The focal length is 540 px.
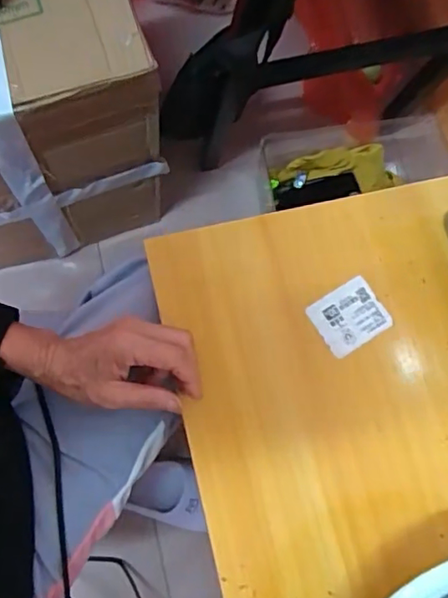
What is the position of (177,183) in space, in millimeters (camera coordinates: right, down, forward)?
(-92, -224, 1022)

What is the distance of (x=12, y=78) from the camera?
1.588ft

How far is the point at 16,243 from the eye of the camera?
826mm

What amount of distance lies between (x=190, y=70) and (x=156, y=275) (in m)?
0.423

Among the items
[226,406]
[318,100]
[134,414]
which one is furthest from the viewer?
[318,100]

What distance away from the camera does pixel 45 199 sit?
0.707 metres

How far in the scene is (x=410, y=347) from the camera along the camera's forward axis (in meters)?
0.470

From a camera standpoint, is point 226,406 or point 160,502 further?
point 160,502

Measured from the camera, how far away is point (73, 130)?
56.5 centimetres

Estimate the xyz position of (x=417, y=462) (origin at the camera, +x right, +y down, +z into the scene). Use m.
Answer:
(0.149, 0.126, 0.457)

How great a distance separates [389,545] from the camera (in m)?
0.445

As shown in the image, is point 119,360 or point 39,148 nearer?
point 119,360

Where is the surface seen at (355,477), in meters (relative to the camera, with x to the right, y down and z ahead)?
(0.100, 0.137, 0.451)

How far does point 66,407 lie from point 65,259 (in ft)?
1.694

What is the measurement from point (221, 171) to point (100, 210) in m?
0.290

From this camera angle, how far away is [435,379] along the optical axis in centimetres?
46.7

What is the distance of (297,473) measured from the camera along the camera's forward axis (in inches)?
17.53

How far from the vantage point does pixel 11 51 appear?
486mm

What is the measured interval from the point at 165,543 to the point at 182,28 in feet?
3.151

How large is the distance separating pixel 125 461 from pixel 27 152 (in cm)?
34.2

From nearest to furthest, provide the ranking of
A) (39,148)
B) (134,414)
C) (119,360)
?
(119,360), (134,414), (39,148)

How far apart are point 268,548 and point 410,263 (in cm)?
25.8
